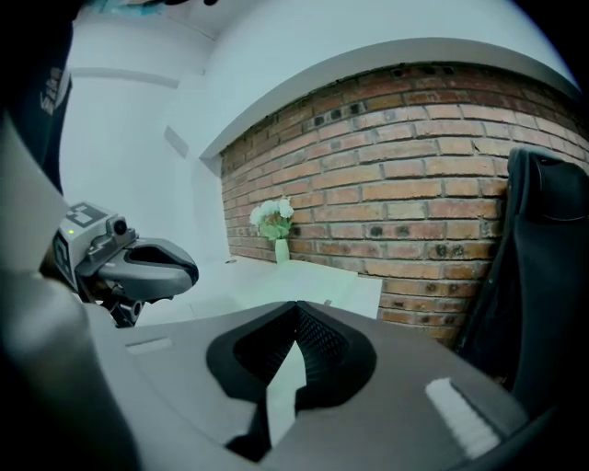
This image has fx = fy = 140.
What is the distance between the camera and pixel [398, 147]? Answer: approx. 305mm
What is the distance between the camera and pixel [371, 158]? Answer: approx. 356mm
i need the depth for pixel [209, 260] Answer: approx. 806mm
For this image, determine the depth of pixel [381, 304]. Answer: approx. 400mm
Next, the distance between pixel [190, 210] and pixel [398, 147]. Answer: approx. 1024mm
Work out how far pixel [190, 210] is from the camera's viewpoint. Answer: approx. 720mm
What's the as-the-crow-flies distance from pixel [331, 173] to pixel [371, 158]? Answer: approx. 134mm
